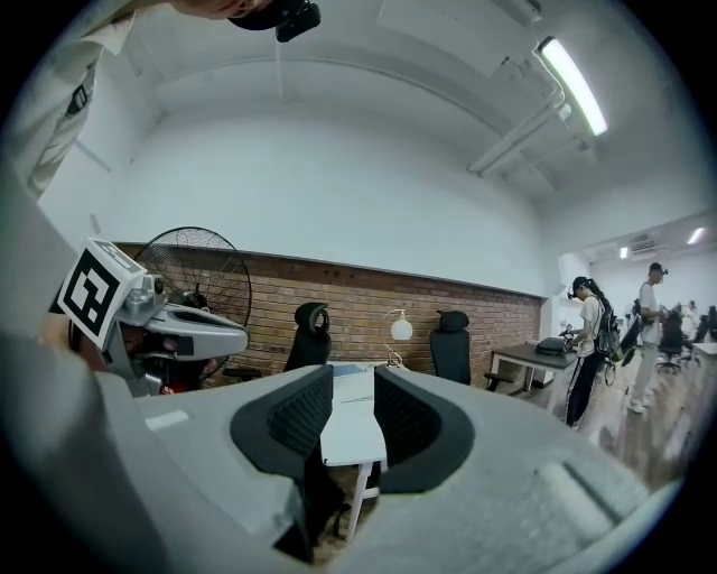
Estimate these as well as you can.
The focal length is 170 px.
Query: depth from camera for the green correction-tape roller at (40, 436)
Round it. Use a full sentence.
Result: The camera can't see the green correction-tape roller from here.
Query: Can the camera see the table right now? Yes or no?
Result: yes
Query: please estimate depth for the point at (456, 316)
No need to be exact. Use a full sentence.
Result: In camera coordinates, the point at (456, 316) has a depth of 1238 mm.
